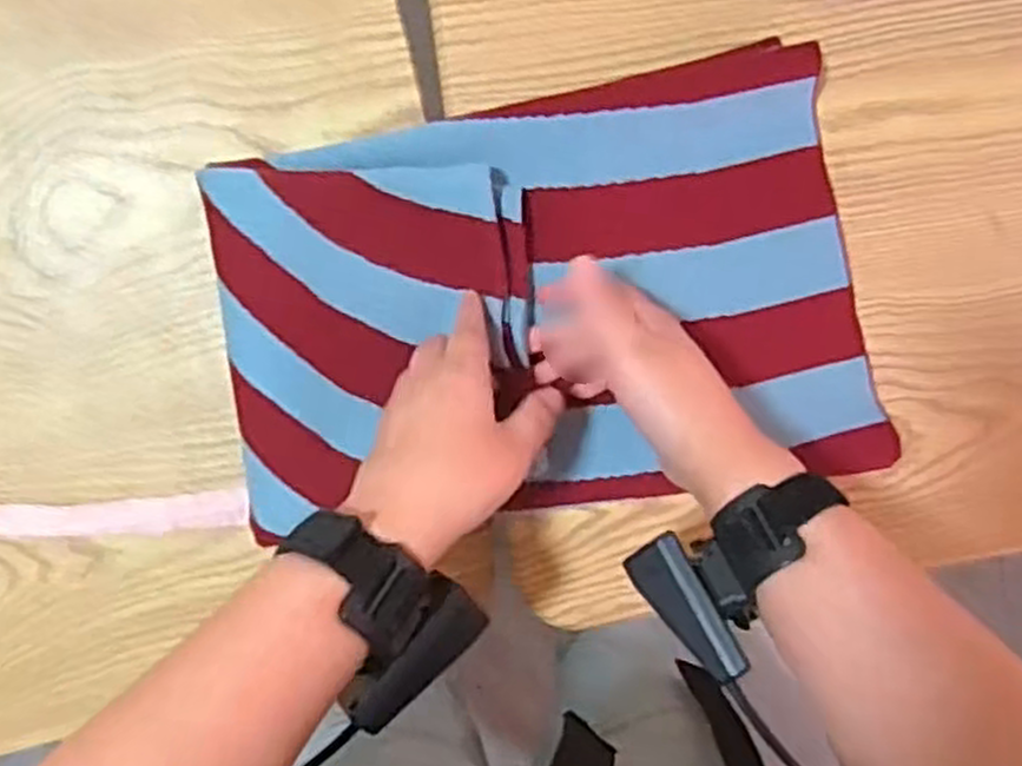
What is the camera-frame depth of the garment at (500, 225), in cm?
50.4
